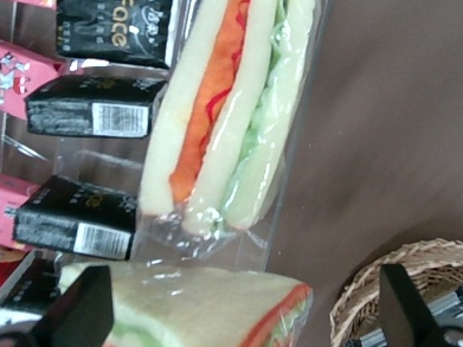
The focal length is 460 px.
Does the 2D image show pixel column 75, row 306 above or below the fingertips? below
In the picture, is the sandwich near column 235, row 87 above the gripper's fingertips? yes
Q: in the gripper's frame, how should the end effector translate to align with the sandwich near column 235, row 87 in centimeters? 0.8cm left / 5.9cm up
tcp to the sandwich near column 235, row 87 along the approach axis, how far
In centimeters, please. 4.1cm
